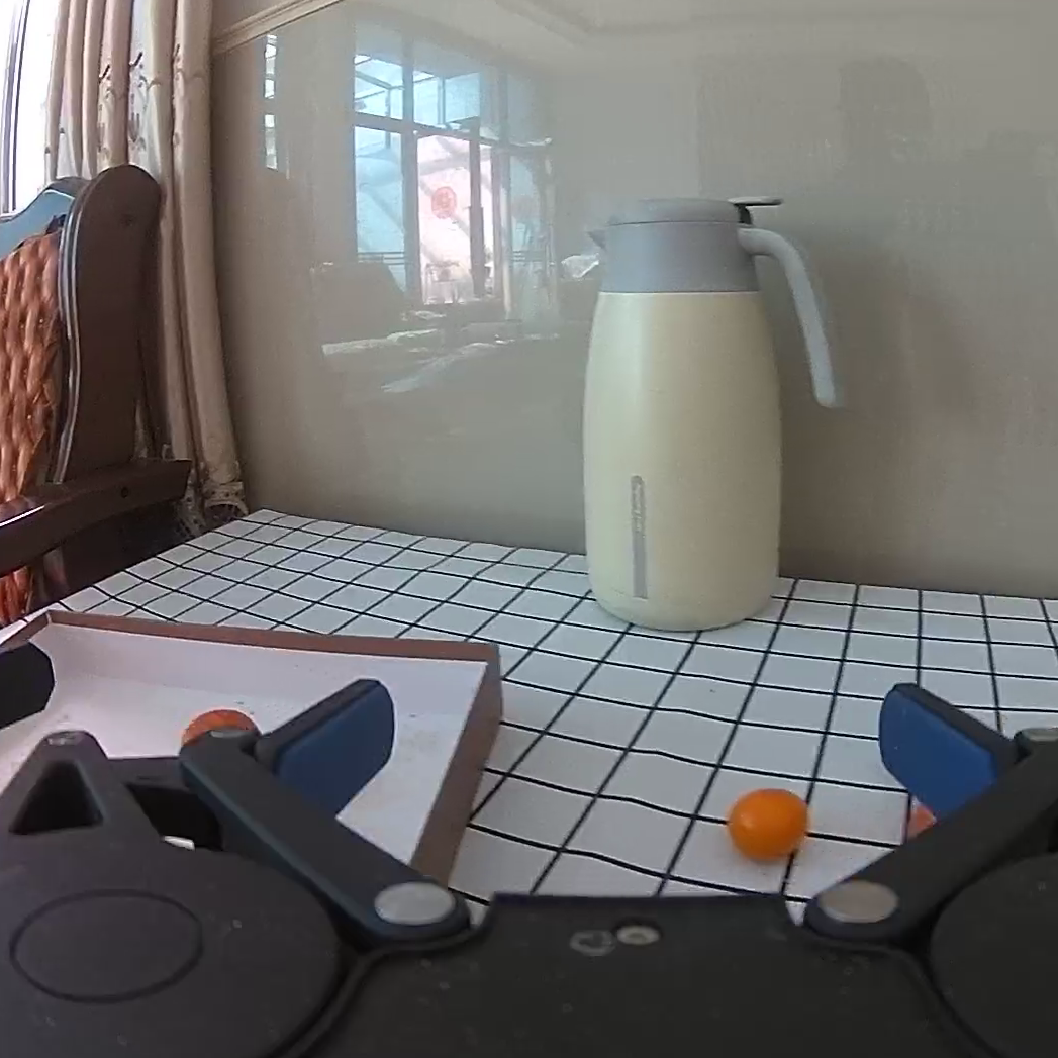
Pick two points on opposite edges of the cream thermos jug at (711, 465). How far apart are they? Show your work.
Actual size ≈ 26.7 cm
Opposite edges: (711, 200), (711, 627)
Size in pixels = 627 - 200 = 427 px
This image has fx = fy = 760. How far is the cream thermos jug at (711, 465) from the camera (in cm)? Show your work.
Depth = focal length × actual size / size in pixels = 760 × 26.7 / 427 = 47.5 cm
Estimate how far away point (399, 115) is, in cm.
60.7
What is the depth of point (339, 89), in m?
0.619
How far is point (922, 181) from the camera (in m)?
0.478
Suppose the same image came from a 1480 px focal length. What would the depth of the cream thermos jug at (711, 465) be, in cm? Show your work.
Depth = focal length × actual size / size in pixels = 1480 × 26.7 / 427 = 92.5 cm
